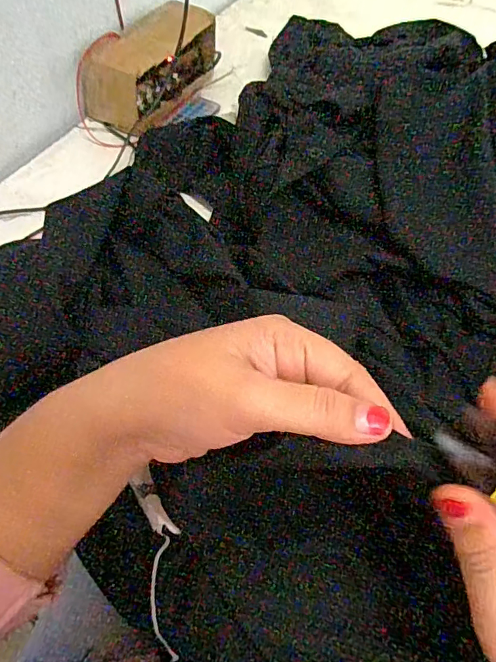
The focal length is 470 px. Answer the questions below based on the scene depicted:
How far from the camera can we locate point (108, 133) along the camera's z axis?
1.794 ft

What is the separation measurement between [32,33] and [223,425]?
485 mm

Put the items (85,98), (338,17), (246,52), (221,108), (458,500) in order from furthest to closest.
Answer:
(338,17)
(246,52)
(221,108)
(85,98)
(458,500)

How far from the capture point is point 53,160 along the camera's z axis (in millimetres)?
518

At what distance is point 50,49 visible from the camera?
0.492m

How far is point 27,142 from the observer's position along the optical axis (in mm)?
516

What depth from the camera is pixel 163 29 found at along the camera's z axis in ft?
1.853

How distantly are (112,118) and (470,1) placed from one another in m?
0.696

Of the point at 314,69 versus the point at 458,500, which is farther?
the point at 314,69

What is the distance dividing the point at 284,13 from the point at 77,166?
48.1cm

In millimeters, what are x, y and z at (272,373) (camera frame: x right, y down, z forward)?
(10, 18, 196)

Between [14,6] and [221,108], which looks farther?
[221,108]

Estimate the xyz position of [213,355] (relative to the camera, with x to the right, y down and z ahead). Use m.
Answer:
(-0.014, 0.010, 0.188)

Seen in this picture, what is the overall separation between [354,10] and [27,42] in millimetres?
571

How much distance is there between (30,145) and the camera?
1.712 ft

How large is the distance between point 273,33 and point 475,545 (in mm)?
772

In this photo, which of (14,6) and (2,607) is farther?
(14,6)

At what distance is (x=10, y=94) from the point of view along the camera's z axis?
46.9 centimetres

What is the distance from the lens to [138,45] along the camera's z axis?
1.760ft

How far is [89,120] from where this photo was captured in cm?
56.0

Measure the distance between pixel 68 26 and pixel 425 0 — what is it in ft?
2.147

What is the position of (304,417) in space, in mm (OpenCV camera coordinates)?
(21, 32, 178)

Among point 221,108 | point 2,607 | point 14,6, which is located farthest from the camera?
point 221,108
